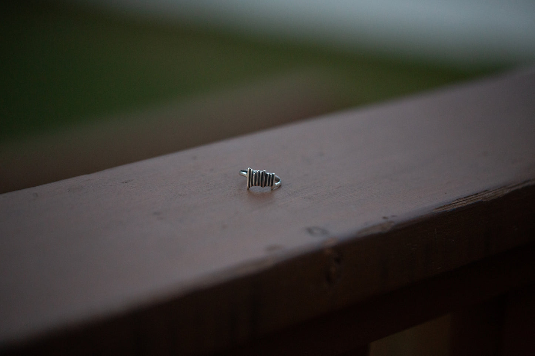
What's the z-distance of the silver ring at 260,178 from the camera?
Estimated at 0.366 metres.
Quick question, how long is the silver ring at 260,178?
I'd put the silver ring at 260,178 at 0.020 metres.
